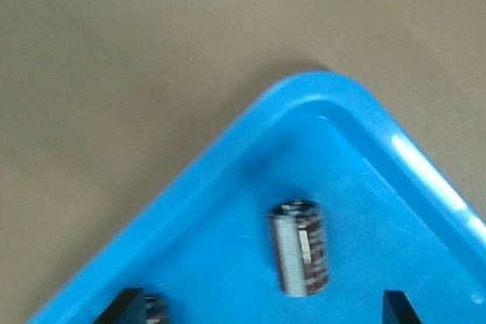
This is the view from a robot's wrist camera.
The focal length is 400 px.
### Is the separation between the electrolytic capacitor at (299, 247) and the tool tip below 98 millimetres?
yes

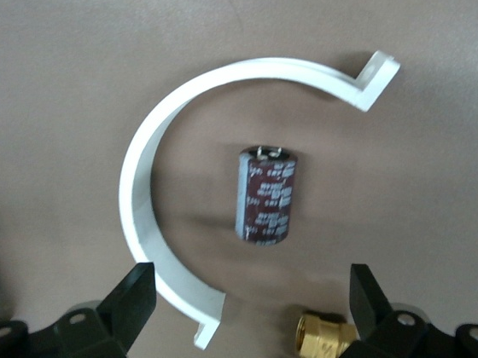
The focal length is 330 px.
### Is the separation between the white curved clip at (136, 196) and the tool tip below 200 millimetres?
yes

